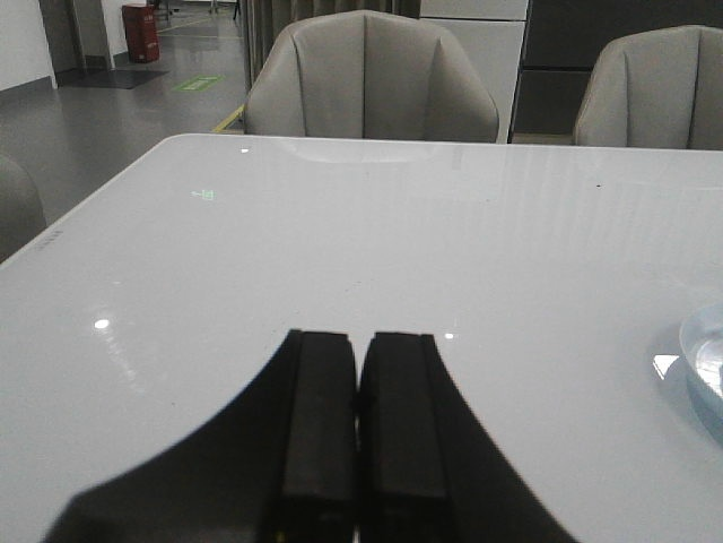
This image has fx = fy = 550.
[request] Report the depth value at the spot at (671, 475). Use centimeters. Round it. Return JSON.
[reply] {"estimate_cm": 31}
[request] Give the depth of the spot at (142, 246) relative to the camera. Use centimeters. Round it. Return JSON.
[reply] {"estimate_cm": 55}
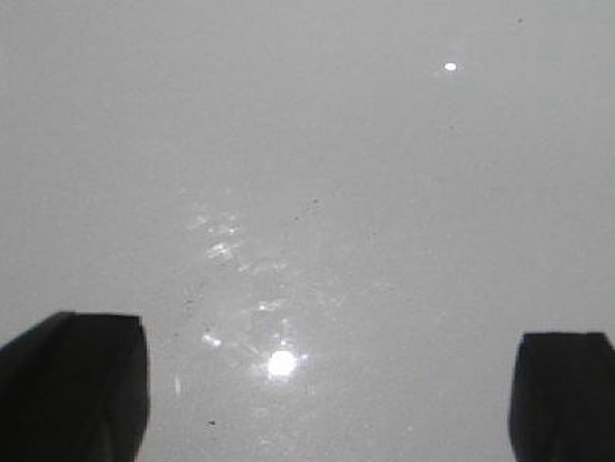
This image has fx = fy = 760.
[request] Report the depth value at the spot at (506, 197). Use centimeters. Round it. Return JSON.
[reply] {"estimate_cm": 46}
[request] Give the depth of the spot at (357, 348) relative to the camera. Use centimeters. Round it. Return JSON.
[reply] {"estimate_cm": 39}
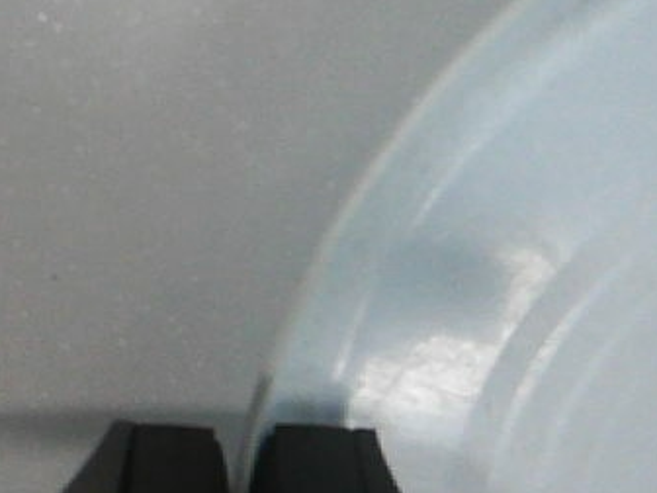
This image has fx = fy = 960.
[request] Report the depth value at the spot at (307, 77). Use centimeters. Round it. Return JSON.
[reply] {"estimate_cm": 12}
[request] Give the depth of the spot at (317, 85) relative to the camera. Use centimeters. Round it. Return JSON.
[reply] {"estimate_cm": 12}
